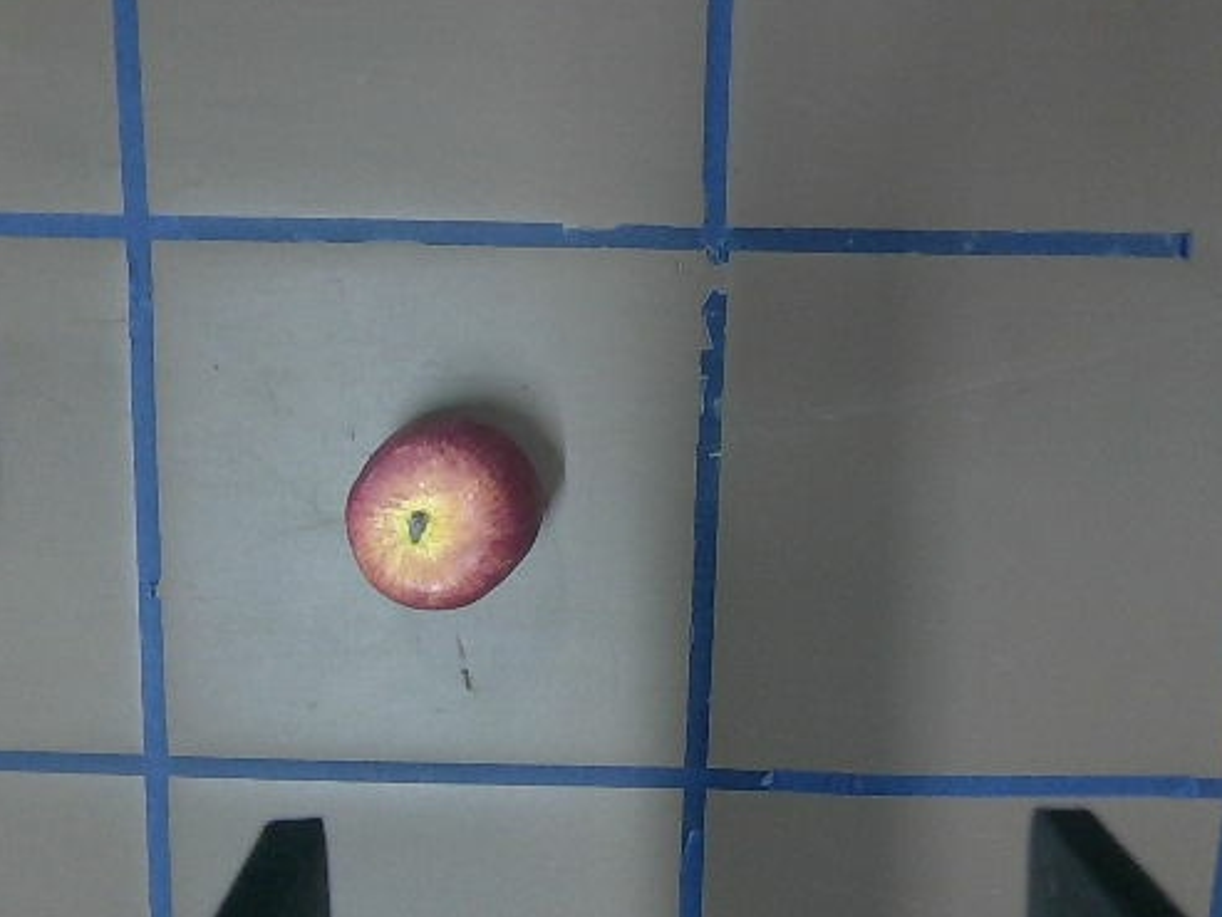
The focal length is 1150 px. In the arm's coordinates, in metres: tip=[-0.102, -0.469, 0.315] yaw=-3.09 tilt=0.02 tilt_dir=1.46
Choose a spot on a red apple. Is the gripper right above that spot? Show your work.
Red apple: at (444, 501)
Going straight down, the gripper lands at: (619, 455)
Offset right in the image ≈ -0.066 m
Offset up in the image ≈ -0.007 m
Image right, in the arm's axes = (cos(yaw), sin(yaw)) = (cos(-3.09), sin(-3.09)) = (-0.999, -0.052)
Image up, in the arm's axes = (-sin(yaw), cos(yaw)) = (0.052, -0.999)
Move = offset right × image right + offset up × image up = -0.066 × (-0.999, -0.052) + (-0.007) × (0.052, -0.999) = (0.066, 0.010) m
New position = tip + move = (-0.102, -0.469) + (0.066, 0.010) = (-0.036, -0.459) m
Distance to move = √(0.066² + 0.010²) = 0.067 m
Lined up (within 0.02 m)? 0.067 ≥ 0.02, so no
